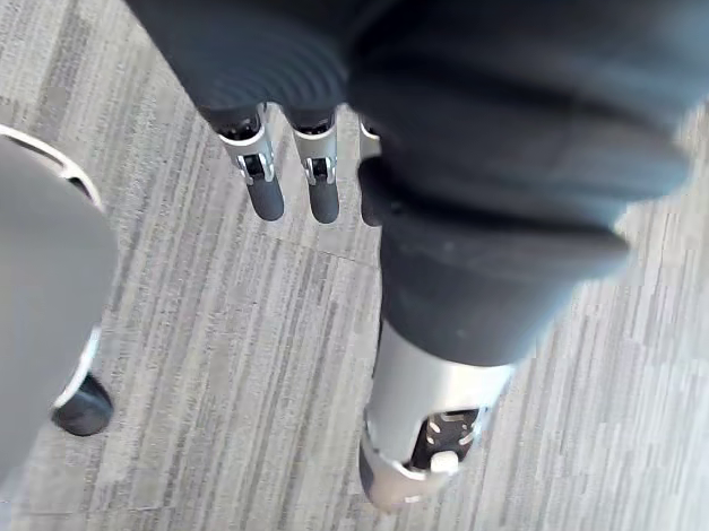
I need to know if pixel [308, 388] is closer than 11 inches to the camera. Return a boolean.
False

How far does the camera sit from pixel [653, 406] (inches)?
48.4

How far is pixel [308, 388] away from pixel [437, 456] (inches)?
23.2

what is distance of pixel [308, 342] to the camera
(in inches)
24.4

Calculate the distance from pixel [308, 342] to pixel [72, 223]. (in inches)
19.3

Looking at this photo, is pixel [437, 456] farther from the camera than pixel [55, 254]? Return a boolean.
False

